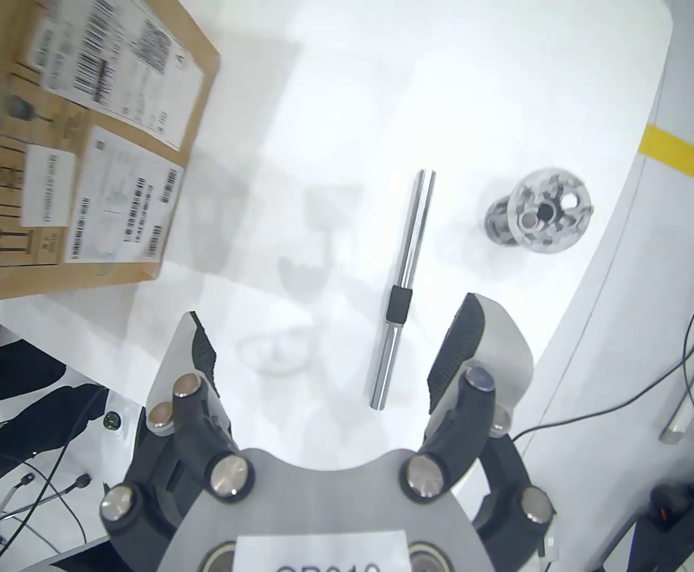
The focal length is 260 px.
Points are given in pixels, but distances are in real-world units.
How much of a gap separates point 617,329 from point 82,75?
115.6cm

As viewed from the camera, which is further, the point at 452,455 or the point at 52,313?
the point at 52,313

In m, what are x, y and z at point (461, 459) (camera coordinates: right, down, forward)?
(0.029, 0.042, 0.061)

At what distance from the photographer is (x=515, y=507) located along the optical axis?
0.063 m

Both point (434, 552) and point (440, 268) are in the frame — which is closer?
point (434, 552)

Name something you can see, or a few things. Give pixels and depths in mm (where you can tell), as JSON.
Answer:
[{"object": "holed metal hub", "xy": [537, 219], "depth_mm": 185}, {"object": "black band", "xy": [400, 305]}]

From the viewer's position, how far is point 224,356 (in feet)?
0.939

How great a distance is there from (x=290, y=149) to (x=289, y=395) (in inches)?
9.95

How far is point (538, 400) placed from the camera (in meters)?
0.749

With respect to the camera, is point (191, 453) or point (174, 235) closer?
point (191, 453)

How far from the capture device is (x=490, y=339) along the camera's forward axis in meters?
0.083

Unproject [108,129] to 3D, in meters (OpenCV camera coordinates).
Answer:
(-0.165, -0.110, 0.176)

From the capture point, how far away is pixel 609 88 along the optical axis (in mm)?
207

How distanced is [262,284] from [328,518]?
0.238 meters

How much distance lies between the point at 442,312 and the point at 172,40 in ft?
1.069

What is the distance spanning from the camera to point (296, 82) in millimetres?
245

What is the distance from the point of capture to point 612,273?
0.706 metres

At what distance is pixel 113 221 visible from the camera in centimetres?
20.8
